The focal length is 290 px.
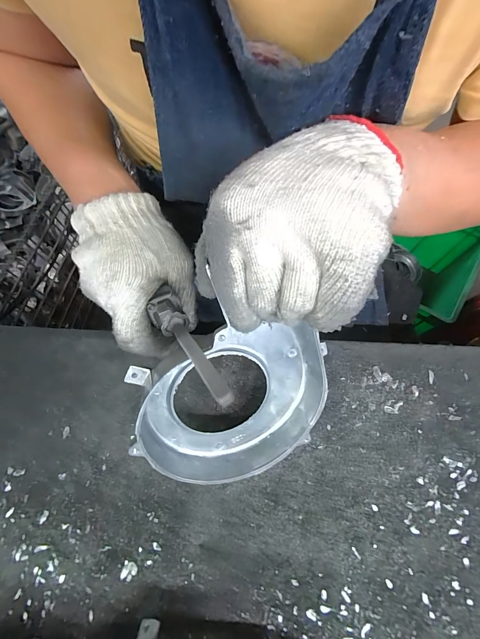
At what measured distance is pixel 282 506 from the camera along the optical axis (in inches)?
10.39

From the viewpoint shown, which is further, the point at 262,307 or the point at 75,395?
the point at 75,395

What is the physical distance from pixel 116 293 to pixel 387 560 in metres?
0.314

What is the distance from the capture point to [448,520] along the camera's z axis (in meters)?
0.256

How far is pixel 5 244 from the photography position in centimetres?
93.7

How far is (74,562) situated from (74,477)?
6.7 cm

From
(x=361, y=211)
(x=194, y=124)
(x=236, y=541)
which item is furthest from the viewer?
(x=236, y=541)

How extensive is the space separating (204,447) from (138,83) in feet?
0.953

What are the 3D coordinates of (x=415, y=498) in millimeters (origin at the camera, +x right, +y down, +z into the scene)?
(158, 162, 262)

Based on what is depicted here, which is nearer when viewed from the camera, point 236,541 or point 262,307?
point 262,307

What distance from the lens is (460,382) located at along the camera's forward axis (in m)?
0.300

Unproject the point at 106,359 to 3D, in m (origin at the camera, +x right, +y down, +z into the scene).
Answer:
(-0.149, 0.045, 0.326)

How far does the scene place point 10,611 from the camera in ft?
0.791

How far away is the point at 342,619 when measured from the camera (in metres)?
0.234

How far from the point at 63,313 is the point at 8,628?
794 mm

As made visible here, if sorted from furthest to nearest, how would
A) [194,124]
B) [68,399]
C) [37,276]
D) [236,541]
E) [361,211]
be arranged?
[37,276], [68,399], [236,541], [194,124], [361,211]

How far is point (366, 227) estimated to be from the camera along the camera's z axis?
0.449 ft

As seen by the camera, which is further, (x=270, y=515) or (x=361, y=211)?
(x=270, y=515)

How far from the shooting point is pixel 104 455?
0.285 meters

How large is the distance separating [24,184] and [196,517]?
4.299ft

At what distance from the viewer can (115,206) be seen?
0.757 feet

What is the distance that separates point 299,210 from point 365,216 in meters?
0.031

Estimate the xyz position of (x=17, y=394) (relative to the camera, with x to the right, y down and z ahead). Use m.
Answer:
(-0.239, 0.080, 0.312)
